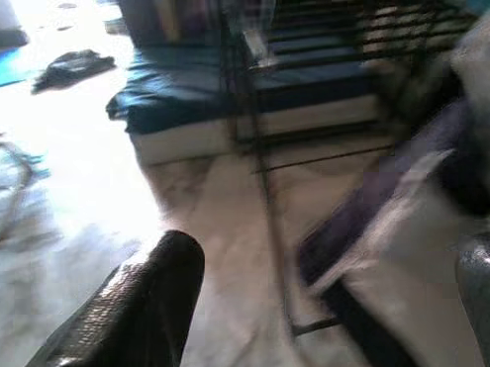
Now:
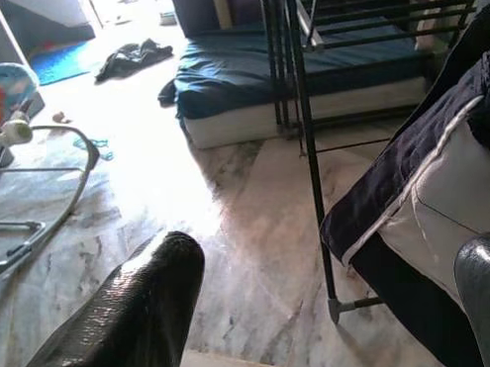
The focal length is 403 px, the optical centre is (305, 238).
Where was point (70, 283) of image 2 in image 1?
[0, 316]
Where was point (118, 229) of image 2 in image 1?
[56, 254]
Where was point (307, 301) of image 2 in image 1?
[264, 324]
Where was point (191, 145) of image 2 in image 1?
[140, 161]
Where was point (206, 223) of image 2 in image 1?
hidden
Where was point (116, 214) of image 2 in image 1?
[54, 236]
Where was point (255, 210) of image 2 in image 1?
[208, 229]
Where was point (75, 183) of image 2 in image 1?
[6, 203]
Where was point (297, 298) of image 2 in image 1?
[254, 321]
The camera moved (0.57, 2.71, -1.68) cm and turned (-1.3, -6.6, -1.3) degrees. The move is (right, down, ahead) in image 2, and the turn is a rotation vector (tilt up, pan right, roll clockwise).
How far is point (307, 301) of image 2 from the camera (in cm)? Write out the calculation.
Match in image 1: (264, 324)
Lens distortion: small
With the camera's turn undone = (264, 324) rotated by (1.3, 6.6, 1.3) degrees = (309, 314)
Parallax in y = 314 - 301 = 13 px
Pixels from centre = 314 - 238 = 76 px
Depth = (focal length * move down - pixels from centre * move ahead) / parallax = (403 * 2.71 - 76 * (-1.68)) / 13 = (1092.13 - (-127.68)) / 13 = 1219.81 / 13 = 93.8 cm
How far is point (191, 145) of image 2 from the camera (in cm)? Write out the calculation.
Match in image 1: (140, 161)
Lens distortion: small
With the camera's turn undone = (140, 161) rotated by (1.3, 6.6, 1.3) degrees = (193, 152)
Parallax in y = 152 - 145 = 7 px, too small to triangulate
Estimated depth: about 142.5 cm
